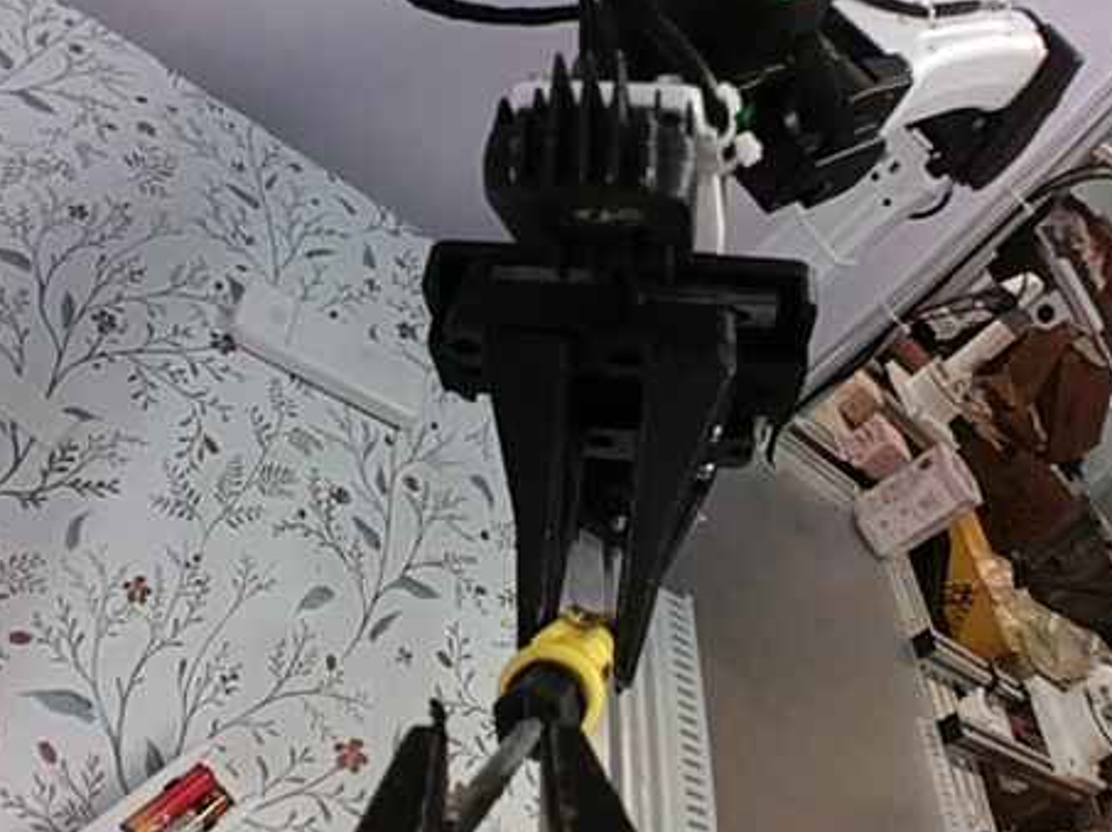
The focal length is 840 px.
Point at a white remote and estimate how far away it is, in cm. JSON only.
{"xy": [285, 332], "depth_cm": 49.8}
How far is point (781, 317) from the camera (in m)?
0.202
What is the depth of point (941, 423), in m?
1.340
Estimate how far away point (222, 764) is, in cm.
30.7
